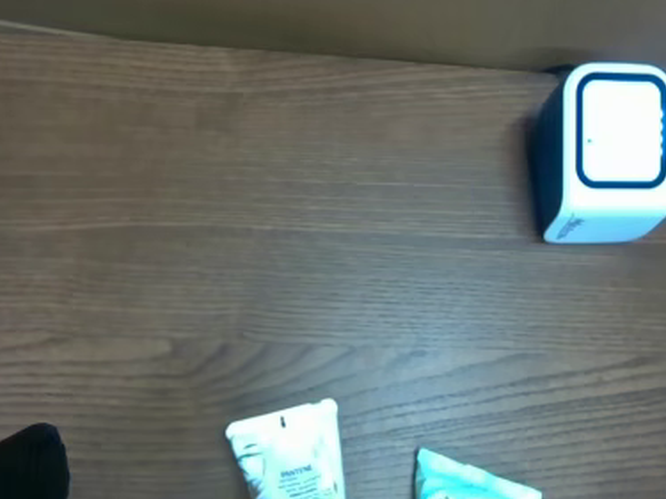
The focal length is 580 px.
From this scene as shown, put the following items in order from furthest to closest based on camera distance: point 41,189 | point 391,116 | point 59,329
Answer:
point 391,116
point 41,189
point 59,329

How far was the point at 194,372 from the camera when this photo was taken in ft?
1.38

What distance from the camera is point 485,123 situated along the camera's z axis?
0.50 m

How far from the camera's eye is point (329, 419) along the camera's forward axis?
1.323 feet

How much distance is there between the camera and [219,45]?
0.50 m

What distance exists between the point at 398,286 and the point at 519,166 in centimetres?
15.5

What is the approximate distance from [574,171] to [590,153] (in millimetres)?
20

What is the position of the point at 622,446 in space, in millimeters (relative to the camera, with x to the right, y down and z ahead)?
(220, 150, 426)

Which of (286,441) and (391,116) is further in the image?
(391,116)

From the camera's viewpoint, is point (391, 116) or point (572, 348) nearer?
point (572, 348)

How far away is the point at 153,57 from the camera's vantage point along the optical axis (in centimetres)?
49.5

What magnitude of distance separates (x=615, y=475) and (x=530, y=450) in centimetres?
6.8

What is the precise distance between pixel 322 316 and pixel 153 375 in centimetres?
12.8

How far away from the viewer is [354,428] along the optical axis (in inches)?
16.35

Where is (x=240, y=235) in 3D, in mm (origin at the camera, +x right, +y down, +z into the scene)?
(-71, -11, 453)

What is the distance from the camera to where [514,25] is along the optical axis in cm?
46.8

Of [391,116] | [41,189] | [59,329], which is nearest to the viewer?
[59,329]

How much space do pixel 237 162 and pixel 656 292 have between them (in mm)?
362

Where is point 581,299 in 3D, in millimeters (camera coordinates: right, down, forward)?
(202, 40, 459)

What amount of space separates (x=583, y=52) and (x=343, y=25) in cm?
21.1

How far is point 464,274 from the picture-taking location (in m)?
0.46

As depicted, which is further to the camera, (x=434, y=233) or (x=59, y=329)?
(x=434, y=233)

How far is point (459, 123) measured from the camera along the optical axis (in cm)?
50.0
